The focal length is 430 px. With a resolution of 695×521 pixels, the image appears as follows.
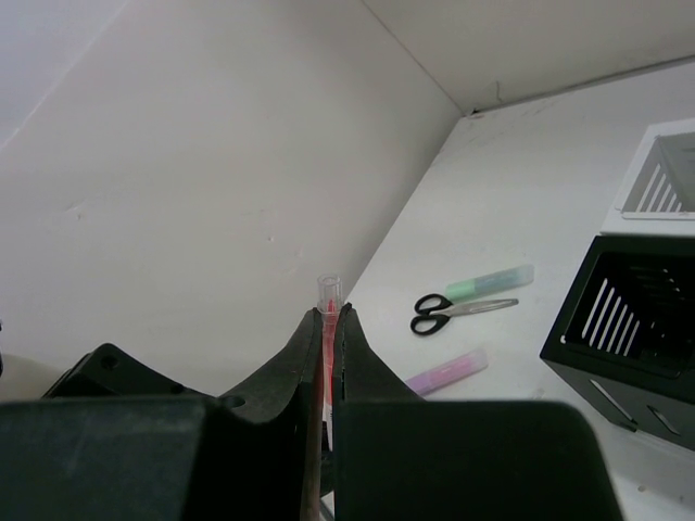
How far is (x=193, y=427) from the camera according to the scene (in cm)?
3.2

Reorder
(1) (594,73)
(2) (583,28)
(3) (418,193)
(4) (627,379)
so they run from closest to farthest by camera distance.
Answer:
1. (4) (627,379)
2. (2) (583,28)
3. (1) (594,73)
4. (3) (418,193)

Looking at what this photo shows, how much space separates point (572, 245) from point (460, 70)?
0.468 m

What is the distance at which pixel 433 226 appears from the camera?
72.3cm

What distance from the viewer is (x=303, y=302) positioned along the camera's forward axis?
79.4cm

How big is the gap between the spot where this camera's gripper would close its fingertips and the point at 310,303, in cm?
65.7

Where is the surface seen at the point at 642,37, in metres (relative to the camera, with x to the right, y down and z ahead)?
(0.390, -0.301, 0.564)

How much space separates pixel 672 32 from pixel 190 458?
0.728 meters

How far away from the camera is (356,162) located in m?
0.816

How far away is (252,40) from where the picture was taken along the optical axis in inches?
27.95

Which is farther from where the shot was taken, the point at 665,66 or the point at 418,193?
the point at 418,193

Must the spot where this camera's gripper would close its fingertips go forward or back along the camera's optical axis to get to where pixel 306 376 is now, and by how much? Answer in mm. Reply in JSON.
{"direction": "back", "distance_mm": 62}

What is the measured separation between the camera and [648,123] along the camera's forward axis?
51.6cm

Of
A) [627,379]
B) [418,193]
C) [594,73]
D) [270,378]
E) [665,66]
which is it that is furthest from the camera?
[418,193]

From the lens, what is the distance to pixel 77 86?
0.608 m

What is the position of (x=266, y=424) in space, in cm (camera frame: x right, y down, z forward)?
(-0.8, 1.5, 4.1)

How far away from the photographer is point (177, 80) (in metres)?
0.665

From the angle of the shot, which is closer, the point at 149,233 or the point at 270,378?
the point at 270,378

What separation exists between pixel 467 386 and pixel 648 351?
0.191 m

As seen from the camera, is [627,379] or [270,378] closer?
[270,378]

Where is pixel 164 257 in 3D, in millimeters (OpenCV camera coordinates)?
(-295, -9, 681)

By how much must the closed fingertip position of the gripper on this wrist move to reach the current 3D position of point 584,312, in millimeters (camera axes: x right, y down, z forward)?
(175, 16, 157)

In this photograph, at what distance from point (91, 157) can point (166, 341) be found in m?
0.302

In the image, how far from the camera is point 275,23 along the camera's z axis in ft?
2.375

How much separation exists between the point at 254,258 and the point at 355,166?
259 mm

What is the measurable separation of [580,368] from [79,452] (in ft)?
0.999

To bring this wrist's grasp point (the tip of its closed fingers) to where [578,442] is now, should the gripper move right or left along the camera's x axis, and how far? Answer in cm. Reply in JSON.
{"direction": "right", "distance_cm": 2.2}
